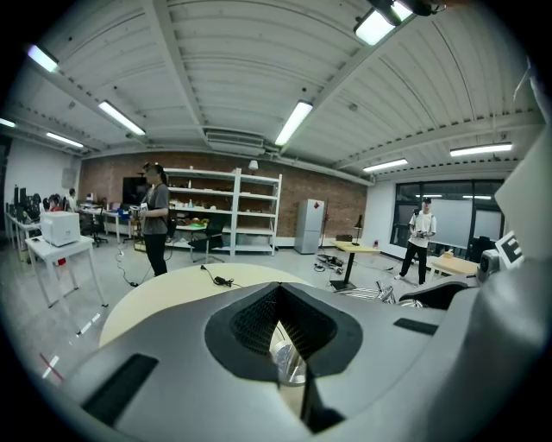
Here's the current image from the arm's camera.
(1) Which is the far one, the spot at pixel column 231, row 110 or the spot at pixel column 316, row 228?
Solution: the spot at pixel column 316, row 228
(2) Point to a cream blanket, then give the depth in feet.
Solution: I don't see a cream blanket.
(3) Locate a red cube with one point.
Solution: There isn't a red cube in this view.
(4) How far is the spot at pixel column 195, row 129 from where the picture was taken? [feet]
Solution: about 7.3 ft
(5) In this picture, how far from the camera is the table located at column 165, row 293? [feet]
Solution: about 1.4 ft
